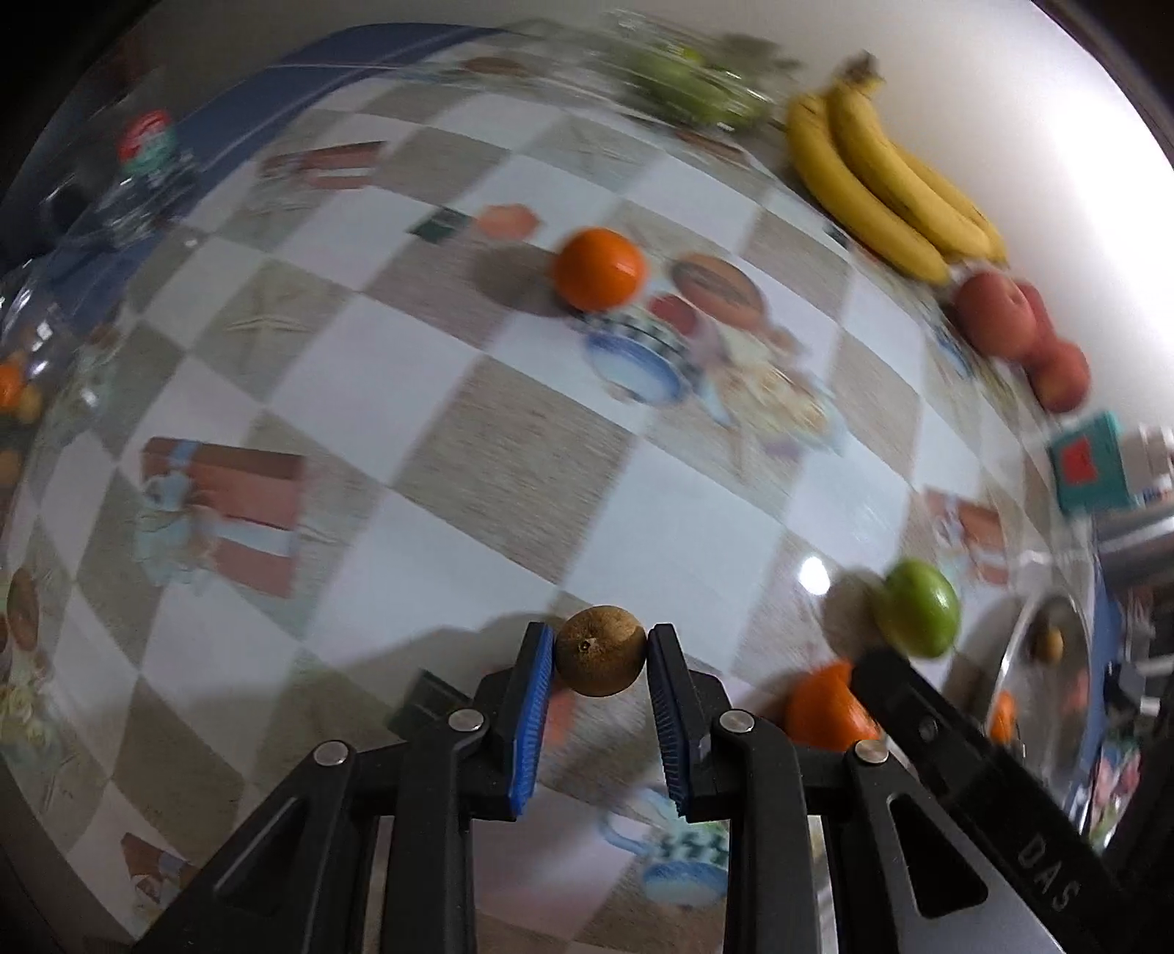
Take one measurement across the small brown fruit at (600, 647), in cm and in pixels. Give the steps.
True size ≈ 2.5 cm
Edge pixels: (600, 605), (600, 697)
Size in pixels = 697 − 605 = 92 px
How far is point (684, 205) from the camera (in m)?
0.194
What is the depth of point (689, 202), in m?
0.196
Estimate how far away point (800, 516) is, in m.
0.167
